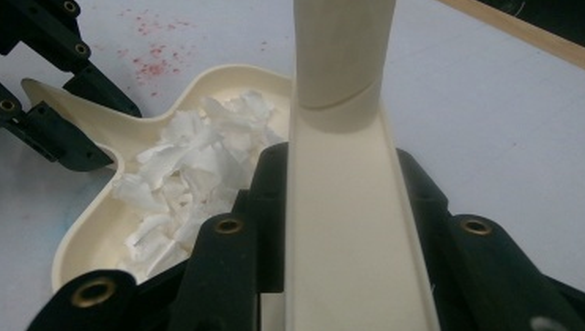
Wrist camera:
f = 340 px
1. Which is the more faraway one, the spot at pixel (183, 74) or the pan seen at (90, 234)?
spot at pixel (183, 74)
2. Depth comparison between the spot at pixel (32, 312) and the spot at pixel (358, 128): which is farther?
spot at pixel (32, 312)
3. Depth reading at the spot at pixel (503, 33) (metres)?
0.34
4. The spot at pixel (13, 252) closer than the spot at pixel (300, 256)? Answer yes or no.
no
5. So how far away from us is the spot at pixel (70, 18) in this picture (metres)?
0.18
